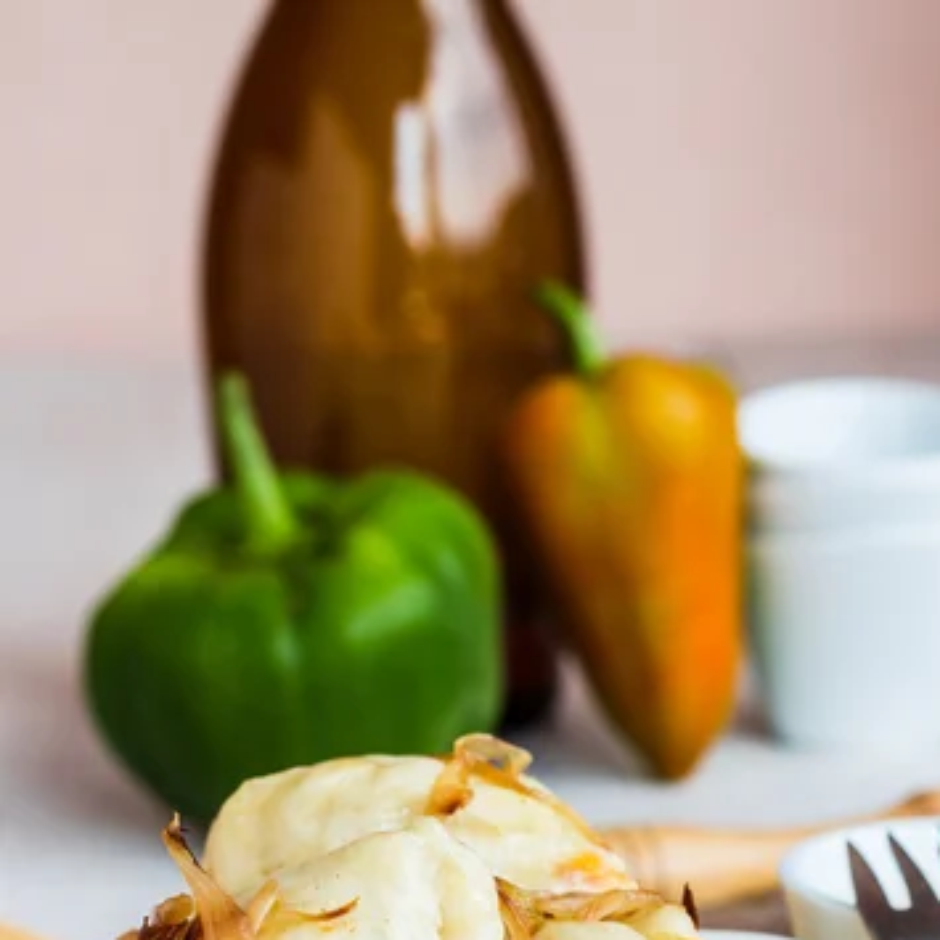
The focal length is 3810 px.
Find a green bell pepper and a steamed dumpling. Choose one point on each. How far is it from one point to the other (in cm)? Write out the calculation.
Green bell pepper: at (297, 626), depth ≈ 98.8 cm
Steamed dumpling: at (398, 800), depth ≈ 71.5 cm
Gap in the image plane ≈ 6.0 cm
Depth gap = 98.8 - 71.5 = 27.3 cm
Total distance = √(gap in the image plane² + depth gap²) = √(6.0² + 27.3²) = 28.0 cm
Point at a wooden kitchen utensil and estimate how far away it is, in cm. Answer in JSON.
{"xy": [763, 848], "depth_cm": 89.9}
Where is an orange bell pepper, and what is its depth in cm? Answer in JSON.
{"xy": [639, 533], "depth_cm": 102.6}
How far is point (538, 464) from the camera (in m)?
1.025
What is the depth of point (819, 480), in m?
1.047
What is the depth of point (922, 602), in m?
1.061
